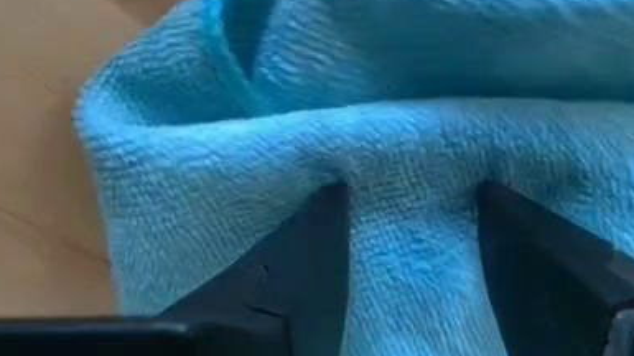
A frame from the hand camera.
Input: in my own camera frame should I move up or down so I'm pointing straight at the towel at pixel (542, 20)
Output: Up.
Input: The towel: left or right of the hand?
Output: Right.
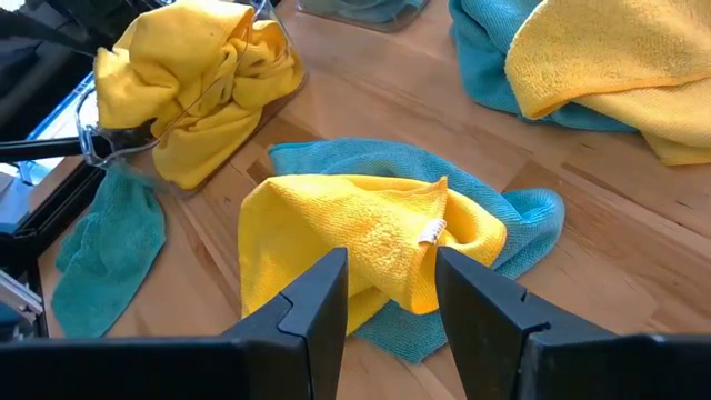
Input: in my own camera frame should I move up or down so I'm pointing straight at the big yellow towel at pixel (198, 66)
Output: Up.
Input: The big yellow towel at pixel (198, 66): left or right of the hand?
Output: Left.
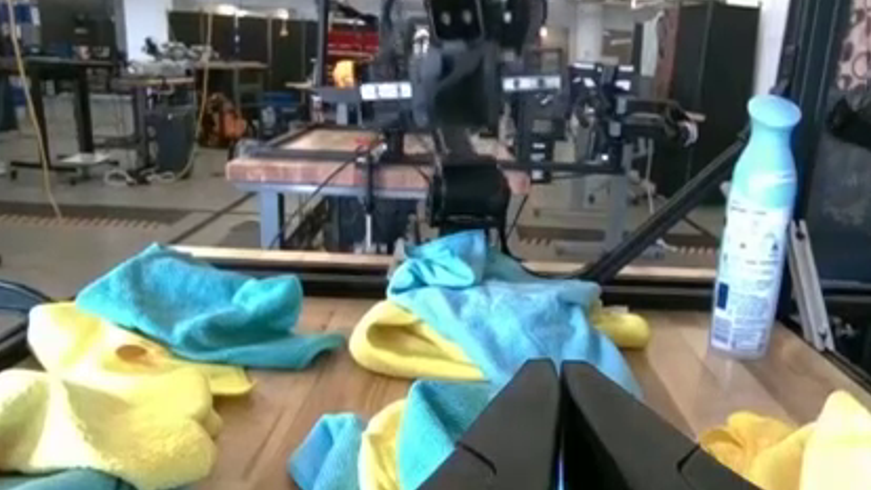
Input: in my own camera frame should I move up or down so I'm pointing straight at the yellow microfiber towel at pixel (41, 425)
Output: Down.
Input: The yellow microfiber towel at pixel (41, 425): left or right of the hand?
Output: Left.
